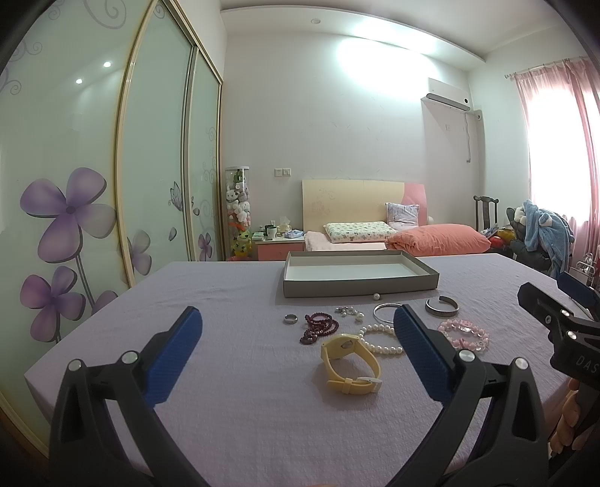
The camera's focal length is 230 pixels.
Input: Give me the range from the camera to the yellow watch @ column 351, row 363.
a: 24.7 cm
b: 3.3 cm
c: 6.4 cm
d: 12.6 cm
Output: a: 24.7 cm
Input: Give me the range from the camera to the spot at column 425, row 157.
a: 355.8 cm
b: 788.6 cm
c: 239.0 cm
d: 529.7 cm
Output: c: 239.0 cm
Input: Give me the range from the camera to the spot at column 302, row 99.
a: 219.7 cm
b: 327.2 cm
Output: a: 219.7 cm
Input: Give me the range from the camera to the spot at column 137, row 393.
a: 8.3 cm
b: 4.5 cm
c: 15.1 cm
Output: b: 4.5 cm
